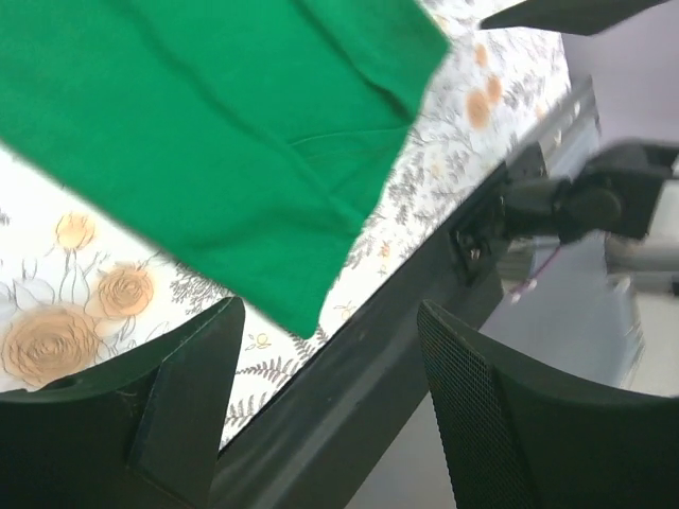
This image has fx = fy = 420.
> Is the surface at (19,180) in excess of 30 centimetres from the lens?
Nope
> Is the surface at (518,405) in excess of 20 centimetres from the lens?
Nope
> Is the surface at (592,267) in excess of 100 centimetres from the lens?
Nope
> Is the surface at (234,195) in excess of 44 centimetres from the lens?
Nope
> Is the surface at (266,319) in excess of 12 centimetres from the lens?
Yep
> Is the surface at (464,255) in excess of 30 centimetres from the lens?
Yep
